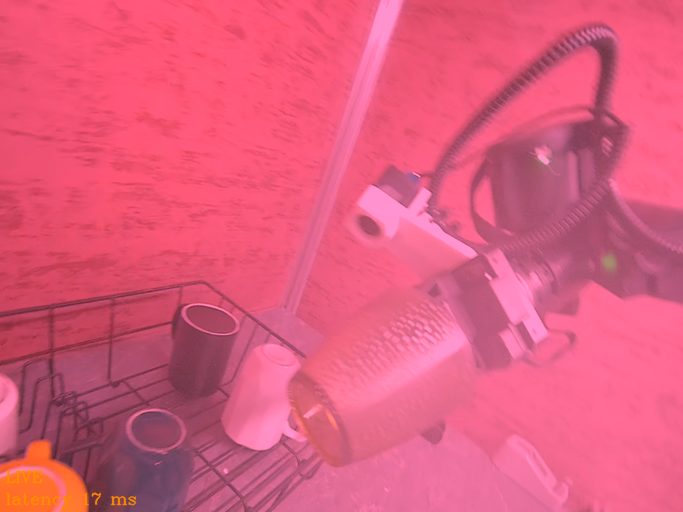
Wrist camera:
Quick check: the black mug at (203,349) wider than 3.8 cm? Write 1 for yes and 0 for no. 1
